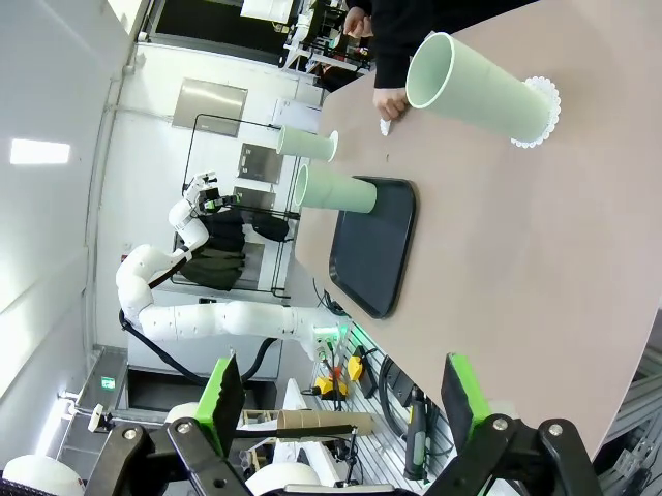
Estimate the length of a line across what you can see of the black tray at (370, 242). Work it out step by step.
Actual span ≈ 26.5 cm
Edge pixels: (358, 304), (384, 178)
Span in pixels = √((384 - 358)² + (304 - 178)²) = 129 px
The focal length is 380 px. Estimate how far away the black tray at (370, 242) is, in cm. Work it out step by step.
Distance = focal length × actual span / span in pixels = 380 × 26.5 / 129 = 78.1 cm
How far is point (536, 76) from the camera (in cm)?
38.6
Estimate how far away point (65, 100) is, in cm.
257.7
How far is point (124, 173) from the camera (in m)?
4.01
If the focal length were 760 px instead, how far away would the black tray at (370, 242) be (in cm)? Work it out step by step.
Distance = focal length × actual span / span in pixels = 760 × 26.5 / 129 = 156.1 cm
